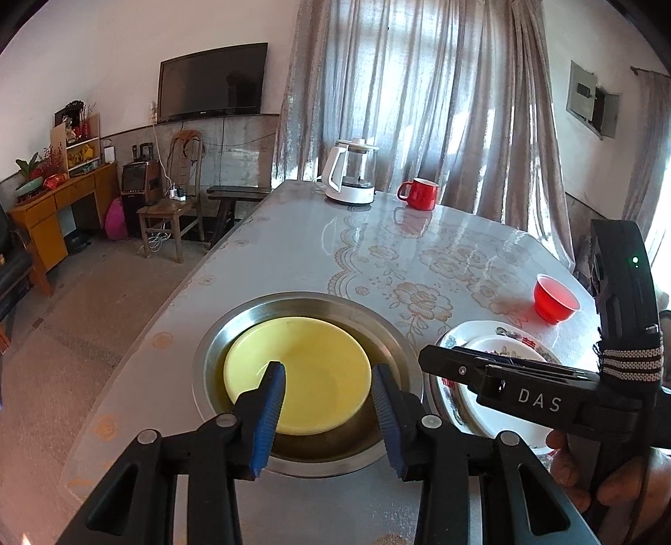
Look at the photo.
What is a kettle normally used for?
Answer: It is normally used for boiling water.
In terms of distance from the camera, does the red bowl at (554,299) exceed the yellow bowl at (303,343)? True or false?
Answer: True
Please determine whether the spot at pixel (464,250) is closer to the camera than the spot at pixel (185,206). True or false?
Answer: True
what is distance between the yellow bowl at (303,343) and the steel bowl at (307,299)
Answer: About 4.5 cm
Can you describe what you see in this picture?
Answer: I see a table with a floral pattern holding bowls, plates, a mug and a kettle, with black gripper jaws in front and a room with curtains and a wall-mounted TV behind.
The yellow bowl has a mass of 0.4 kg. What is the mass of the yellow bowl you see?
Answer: The yellow bowl has a mass of 0.4 kg.
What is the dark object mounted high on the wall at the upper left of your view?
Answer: It is a flat-screen television.
